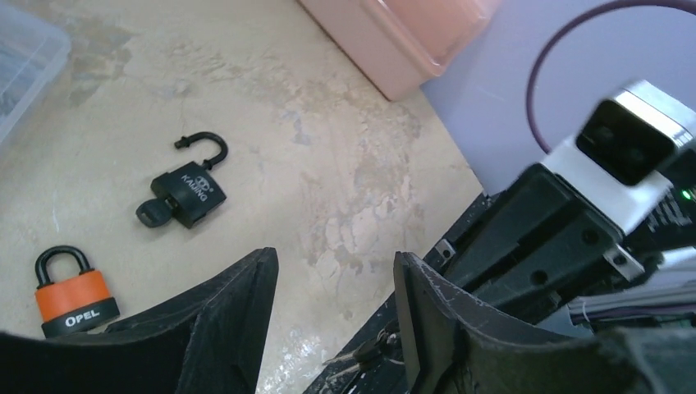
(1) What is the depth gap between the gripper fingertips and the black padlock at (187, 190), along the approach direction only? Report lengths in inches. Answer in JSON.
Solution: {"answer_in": 6.0}
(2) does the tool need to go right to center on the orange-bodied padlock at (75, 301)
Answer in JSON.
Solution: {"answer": false}
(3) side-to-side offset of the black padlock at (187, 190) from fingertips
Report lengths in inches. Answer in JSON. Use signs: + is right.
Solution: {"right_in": -6.0}
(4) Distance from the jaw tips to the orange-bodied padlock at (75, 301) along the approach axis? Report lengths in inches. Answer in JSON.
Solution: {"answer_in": 1.5}
